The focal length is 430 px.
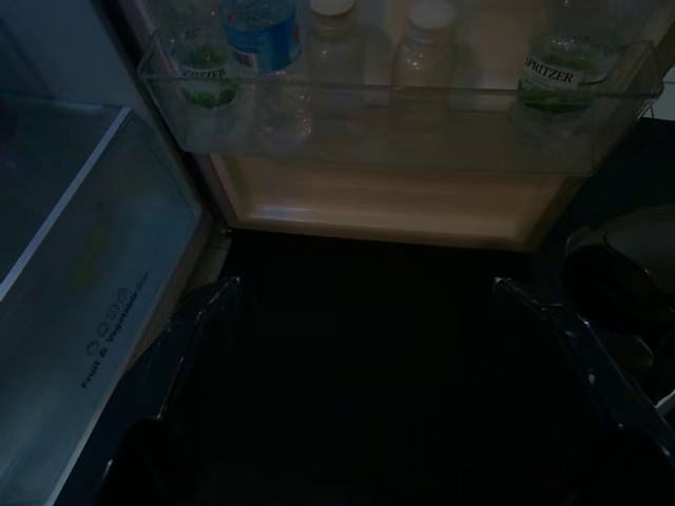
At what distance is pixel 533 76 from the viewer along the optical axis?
1.129 ft

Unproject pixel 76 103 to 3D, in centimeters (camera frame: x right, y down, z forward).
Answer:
(-32.7, -18.1, 52.2)

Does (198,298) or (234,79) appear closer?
(198,298)

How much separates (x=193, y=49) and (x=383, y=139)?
188 mm

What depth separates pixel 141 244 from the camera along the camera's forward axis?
0.588 meters

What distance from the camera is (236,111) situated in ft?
1.328

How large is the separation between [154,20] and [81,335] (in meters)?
0.367

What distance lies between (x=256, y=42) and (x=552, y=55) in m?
0.230

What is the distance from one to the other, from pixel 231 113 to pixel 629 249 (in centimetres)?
36.6

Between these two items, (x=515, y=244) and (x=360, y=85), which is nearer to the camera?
(x=360, y=85)

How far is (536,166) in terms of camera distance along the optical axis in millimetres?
413

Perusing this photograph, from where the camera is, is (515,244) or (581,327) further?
(515,244)

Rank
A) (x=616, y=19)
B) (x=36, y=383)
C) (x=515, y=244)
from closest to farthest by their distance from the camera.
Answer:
(x=616, y=19) < (x=36, y=383) < (x=515, y=244)

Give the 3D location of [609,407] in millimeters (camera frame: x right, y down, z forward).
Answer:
(42, 25, 67)

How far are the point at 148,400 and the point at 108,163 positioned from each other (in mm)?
514

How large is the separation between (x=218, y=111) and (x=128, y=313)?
315mm

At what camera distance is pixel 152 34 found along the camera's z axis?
14.95 inches

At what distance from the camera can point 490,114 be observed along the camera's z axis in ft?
1.227

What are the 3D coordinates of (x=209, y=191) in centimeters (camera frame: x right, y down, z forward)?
(-19.7, -8.8, 63.5)

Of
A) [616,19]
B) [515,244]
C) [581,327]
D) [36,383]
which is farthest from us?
[515,244]

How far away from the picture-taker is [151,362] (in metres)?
0.076

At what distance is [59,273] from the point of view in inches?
18.33

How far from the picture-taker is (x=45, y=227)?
435 millimetres
